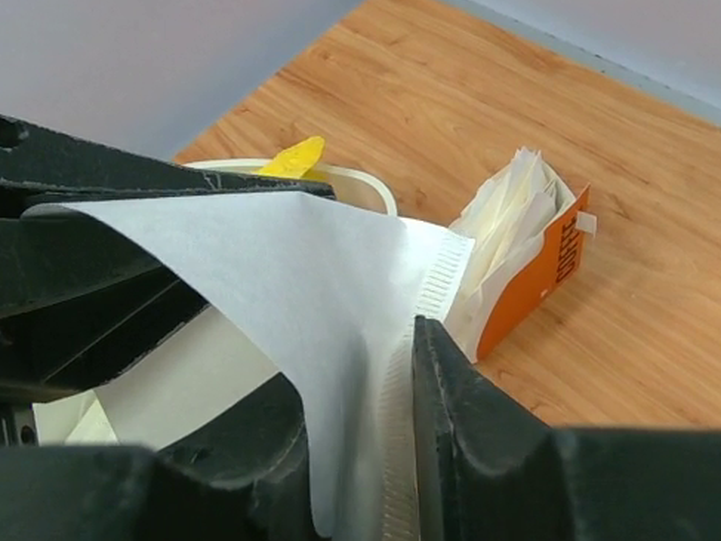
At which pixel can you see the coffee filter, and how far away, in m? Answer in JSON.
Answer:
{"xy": [308, 271], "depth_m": 0.142}

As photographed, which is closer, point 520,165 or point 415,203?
point 520,165

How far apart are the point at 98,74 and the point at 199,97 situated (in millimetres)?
133

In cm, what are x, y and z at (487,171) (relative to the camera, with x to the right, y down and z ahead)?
(13.1, -10.2, 64.5)

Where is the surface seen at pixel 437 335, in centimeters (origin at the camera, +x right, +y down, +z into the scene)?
(1.5, 1.3, 12.4)

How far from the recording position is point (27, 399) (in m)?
0.145

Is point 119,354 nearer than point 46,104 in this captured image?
Yes

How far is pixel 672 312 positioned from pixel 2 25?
675 mm

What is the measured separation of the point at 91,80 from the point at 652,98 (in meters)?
0.605

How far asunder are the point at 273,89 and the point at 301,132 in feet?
0.302

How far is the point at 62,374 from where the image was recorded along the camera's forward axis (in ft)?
0.485

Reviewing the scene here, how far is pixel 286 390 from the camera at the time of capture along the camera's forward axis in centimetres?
9.7

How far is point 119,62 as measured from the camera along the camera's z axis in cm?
71.6

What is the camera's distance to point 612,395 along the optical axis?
0.502m

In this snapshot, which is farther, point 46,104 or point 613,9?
point 46,104

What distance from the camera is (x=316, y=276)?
0.468ft

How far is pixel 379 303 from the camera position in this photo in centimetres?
15.6

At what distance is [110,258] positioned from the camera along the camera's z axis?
0.404ft
